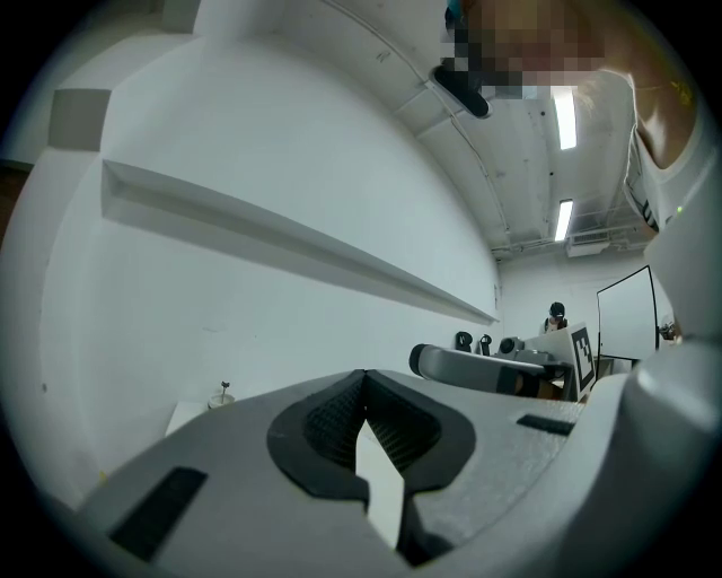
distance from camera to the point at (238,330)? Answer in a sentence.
Relative to the camera, the point at (238,330) sits at a depth of 2 ft.
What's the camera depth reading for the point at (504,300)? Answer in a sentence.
Along the camera's viewing axis, the point at (504,300) is 13 ft out.
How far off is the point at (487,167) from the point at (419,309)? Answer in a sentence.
The point at (487,167) lies at a distance from the point at (419,309) of about 8 ft.
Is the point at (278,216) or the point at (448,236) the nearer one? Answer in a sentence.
When the point at (278,216) and the point at (448,236) are compared by distance to the camera, the closer is the point at (278,216).
